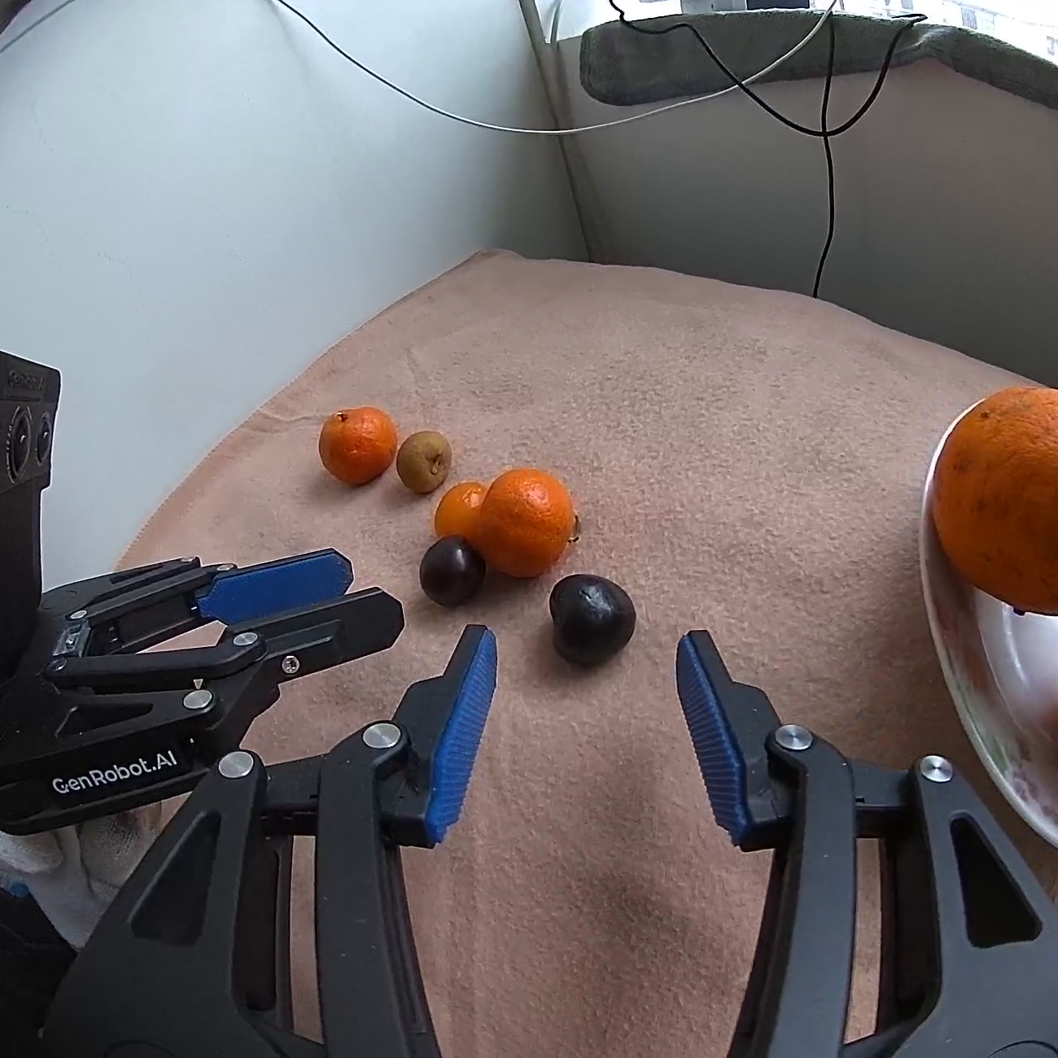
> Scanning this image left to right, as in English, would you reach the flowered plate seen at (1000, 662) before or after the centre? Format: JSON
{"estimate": "after"}
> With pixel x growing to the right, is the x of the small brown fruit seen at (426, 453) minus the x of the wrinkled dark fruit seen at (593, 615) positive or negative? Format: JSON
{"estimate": "negative"}
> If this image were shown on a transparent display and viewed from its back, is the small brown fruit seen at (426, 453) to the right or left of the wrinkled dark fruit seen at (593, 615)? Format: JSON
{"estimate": "right"}
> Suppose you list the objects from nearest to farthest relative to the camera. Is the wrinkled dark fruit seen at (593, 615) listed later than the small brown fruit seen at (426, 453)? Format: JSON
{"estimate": "no"}
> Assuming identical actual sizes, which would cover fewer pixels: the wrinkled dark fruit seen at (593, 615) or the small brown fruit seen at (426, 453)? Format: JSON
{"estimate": "the small brown fruit"}
